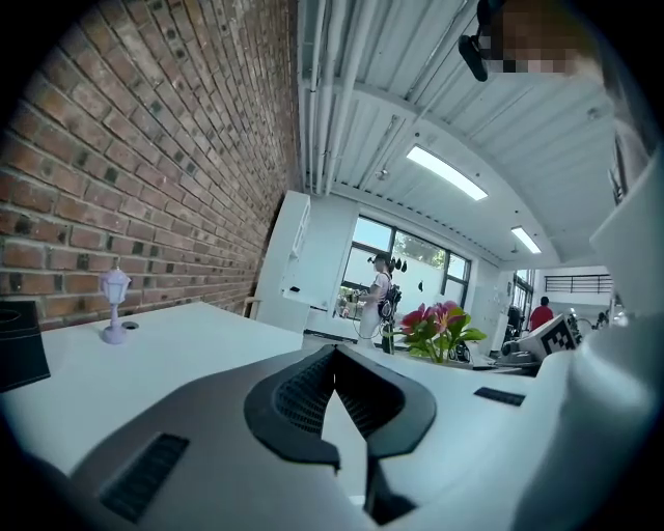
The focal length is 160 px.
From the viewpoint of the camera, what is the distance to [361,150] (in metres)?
1.956

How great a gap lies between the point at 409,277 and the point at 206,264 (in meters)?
3.627

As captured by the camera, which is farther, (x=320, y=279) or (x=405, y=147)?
(x=320, y=279)

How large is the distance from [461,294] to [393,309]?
3.372 metres

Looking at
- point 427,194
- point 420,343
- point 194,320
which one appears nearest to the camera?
point 420,343

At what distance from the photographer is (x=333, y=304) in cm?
279.2

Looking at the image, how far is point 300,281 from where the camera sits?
8.826 feet

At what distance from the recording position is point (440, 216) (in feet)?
9.645

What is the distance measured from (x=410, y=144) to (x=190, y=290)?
2596mm

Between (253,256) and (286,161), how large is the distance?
1073 mm

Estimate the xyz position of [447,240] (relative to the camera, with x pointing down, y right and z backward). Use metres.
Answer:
(-0.635, 2.880, -3.341)

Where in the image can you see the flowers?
[440, 325]

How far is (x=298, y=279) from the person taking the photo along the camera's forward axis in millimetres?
2684

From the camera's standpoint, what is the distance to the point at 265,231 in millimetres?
1533

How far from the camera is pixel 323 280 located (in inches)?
109.70

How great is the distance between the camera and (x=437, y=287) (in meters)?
3.481

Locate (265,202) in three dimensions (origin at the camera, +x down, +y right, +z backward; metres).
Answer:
(-0.578, -0.612, -1.313)
